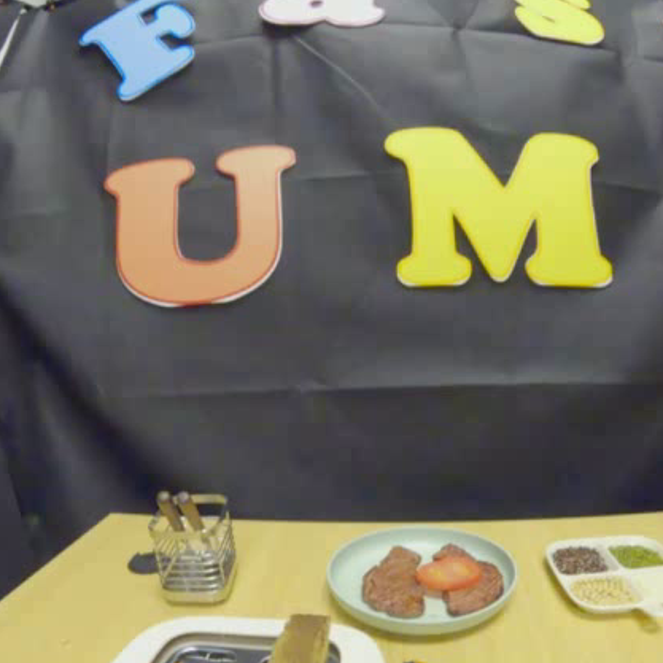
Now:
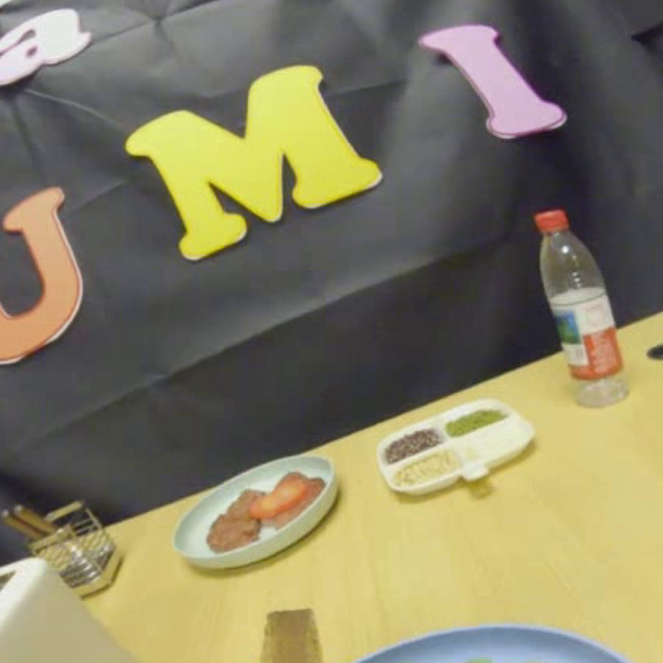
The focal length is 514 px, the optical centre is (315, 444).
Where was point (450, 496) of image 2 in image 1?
[620, 623]
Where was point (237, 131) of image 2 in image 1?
[500, 175]
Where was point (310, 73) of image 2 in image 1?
[589, 151]
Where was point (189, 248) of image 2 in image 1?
[406, 272]
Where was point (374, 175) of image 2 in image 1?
[605, 276]
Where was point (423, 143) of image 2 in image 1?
[658, 264]
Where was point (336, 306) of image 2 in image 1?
[525, 385]
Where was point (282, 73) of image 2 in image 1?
[563, 139]
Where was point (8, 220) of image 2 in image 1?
[224, 160]
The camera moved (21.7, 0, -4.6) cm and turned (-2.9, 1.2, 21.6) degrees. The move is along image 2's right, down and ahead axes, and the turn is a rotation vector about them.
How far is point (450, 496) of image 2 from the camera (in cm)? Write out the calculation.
In image 1: (620, 623)
Lens distortion: too large to triangulate
Estimated depth ≈ 48.3 cm
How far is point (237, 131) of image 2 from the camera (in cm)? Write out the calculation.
In image 1: (500, 175)
Lens distortion: too large to triangulate
Estimated depth ≈ 71.4 cm
